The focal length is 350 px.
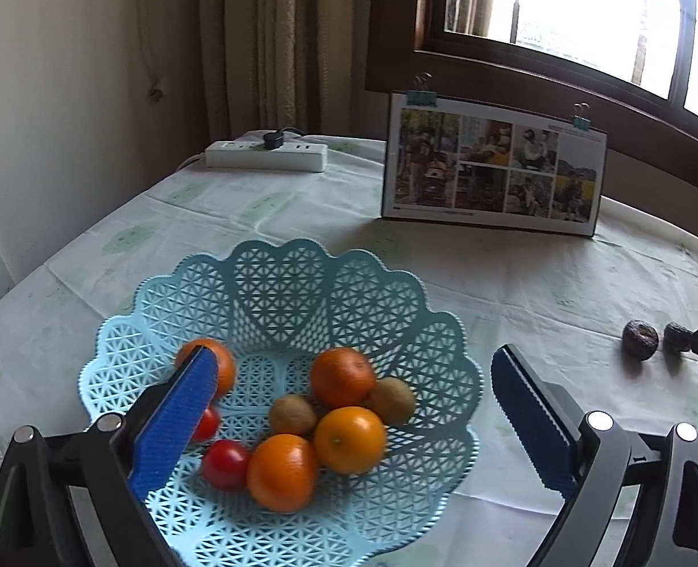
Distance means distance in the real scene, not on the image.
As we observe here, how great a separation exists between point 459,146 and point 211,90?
0.65 meters

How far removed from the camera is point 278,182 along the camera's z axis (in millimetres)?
445

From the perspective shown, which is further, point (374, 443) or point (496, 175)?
point (496, 175)

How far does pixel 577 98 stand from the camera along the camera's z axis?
0.57 metres

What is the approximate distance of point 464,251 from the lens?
34.6cm

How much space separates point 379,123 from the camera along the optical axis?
0.81 metres

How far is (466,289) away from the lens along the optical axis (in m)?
0.30

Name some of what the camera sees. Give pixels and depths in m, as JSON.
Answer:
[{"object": "light blue lattice basket", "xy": [293, 278], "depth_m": 0.252}, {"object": "photo board", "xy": [492, 167], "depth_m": 0.358}, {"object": "white power strip", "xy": [268, 156], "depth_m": 0.469}]

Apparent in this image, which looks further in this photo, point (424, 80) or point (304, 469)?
point (424, 80)

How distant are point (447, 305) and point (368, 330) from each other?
8.6cm

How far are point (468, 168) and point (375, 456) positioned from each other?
31.8cm

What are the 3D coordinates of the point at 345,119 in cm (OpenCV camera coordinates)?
(-0.9, -38.5, 76.2)

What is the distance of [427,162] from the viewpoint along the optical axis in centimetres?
36.0

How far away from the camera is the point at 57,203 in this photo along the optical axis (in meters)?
0.49

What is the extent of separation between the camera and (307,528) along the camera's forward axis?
5.41 inches

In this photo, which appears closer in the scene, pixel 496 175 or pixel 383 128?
pixel 496 175

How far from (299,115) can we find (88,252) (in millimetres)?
571

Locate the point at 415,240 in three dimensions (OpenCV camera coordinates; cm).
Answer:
(6.9, -4.4, 35.8)
